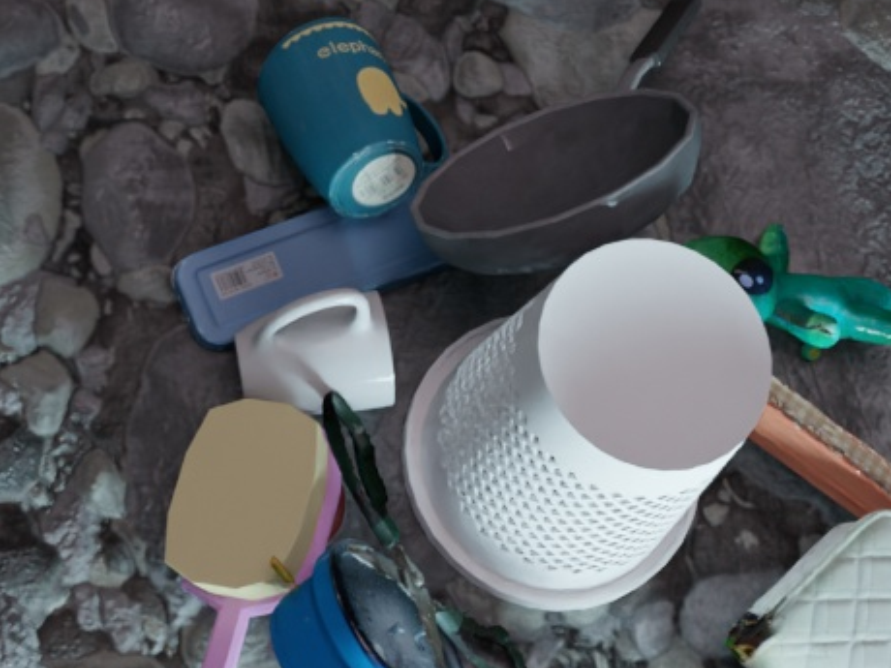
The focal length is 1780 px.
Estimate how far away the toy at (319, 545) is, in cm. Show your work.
Opposite edges: (338, 474), (286, 605)
Physical size ~ 8.5 cm
Apparent size = sqrt((338 - 286)**2 + (605 - 474)**2) = 141 px
Distance = focal length * physical size / apparent size = 1780 * 8.5 / 141 = 107.3 cm
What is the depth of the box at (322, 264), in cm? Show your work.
Opposite edges: (184, 309), (415, 224)
Physical size ~ 15.7 cm
Apparent size = sqrt((415 - 184)**2 + (309 - 224)**2) = 246 px
Distance = focal length * physical size / apparent size = 1780 * 15.7 / 246 = 113.6 cm
